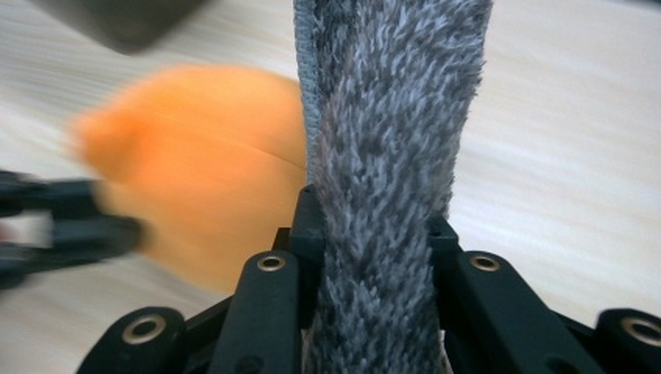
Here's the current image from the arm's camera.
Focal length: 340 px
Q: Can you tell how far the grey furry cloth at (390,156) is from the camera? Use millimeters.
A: around 71mm
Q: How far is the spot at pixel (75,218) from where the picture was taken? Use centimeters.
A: around 14.7cm
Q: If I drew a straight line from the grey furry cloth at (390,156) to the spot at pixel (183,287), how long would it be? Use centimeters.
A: around 18.6cm
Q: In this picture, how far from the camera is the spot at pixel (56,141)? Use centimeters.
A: around 25.6cm
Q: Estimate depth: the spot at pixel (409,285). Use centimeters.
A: around 6.9cm
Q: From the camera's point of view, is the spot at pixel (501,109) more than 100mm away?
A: yes
